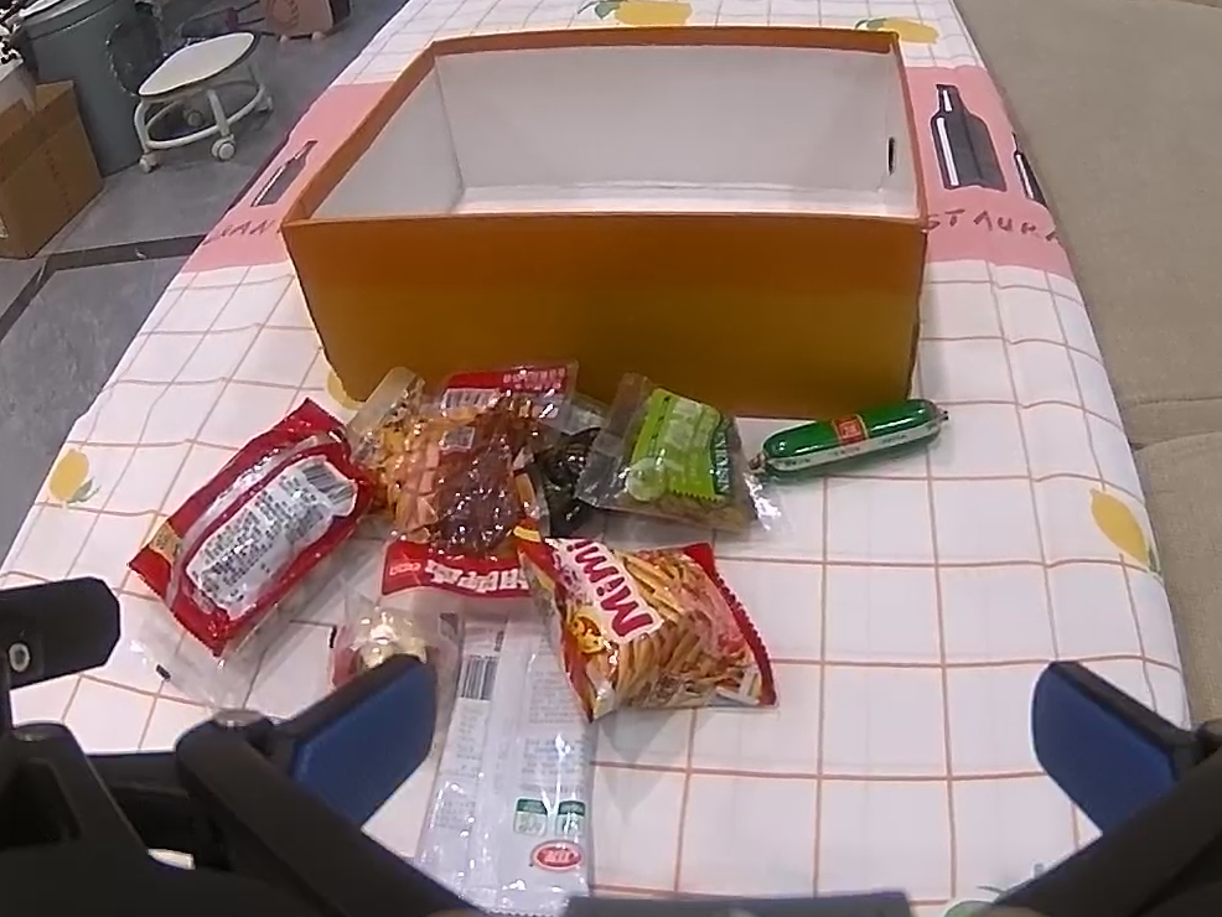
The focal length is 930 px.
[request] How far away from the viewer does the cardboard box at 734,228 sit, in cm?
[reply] 37.3 cm or so.
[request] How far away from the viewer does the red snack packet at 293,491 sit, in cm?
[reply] 36.9 cm or so.
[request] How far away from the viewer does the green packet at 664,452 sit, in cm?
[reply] 37.9 cm or so.
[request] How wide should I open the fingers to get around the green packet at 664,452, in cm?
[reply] Best guess: 5.1 cm.
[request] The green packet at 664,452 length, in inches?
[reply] It's about 2.9 in long.
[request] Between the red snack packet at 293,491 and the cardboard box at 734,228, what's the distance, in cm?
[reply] Close to 21.9 cm.
